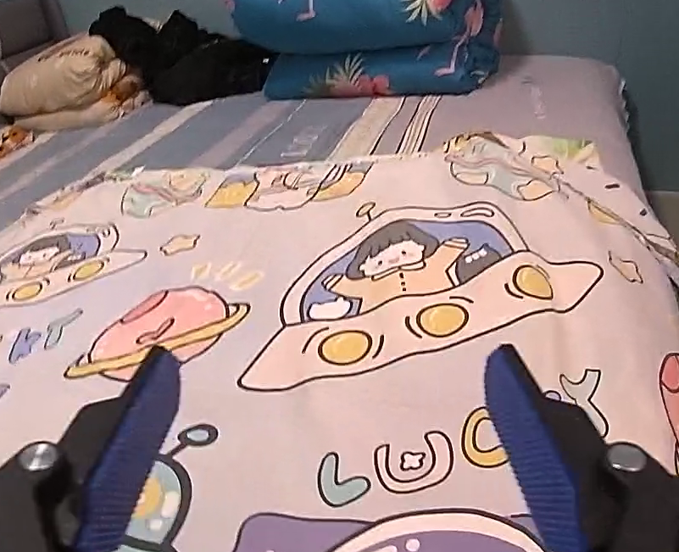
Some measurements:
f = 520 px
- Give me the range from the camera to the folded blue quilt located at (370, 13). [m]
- 1.07 meters from the camera.
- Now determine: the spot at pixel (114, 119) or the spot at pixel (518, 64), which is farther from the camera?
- Farther: the spot at pixel (114, 119)
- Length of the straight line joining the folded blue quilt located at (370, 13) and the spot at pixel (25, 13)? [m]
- 1.82 meters
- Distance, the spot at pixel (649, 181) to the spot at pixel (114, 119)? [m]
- About 1.89 meters.
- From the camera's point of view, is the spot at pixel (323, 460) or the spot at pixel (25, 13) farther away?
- The farther one is the spot at pixel (25, 13).
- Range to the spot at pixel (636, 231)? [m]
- 0.58 meters.
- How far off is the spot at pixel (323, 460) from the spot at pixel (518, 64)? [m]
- Close to 1.33 meters.
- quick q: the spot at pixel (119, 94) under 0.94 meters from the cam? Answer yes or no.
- No
